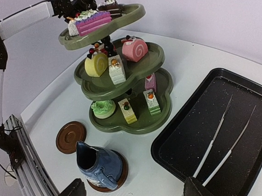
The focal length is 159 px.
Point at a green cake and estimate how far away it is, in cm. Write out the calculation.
Location: (103, 107)
Edges: (92, 110), (115, 108)
Span in the image = sqrt((115 - 92)^2 + (110 - 108)^2) = 23 px
Physical span: about 6.8 cm
Depth = focal length * physical span / span in the image = 159 * 6.8 / 23 = 47.0 cm
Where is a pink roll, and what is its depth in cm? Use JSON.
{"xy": [135, 48], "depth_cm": 34.7}
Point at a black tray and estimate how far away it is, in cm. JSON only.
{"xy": [250, 134], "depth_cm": 31.2}
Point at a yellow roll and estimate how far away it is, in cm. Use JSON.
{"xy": [96, 64], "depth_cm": 35.7}
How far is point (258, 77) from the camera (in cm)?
40.0
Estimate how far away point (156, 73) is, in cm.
52.0
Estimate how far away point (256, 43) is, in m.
0.407
